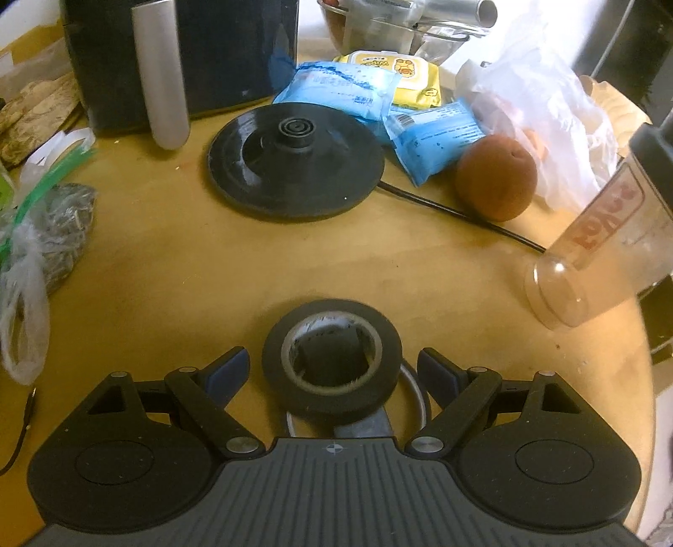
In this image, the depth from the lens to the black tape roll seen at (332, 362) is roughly 159 mm.
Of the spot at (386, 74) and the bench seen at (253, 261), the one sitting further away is the spot at (386, 74).
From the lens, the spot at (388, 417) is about 175 mm away.
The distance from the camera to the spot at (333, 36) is 337 mm.
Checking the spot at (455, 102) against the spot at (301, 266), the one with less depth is the spot at (301, 266).
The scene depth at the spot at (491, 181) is 228 mm.
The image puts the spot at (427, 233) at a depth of 245 mm.
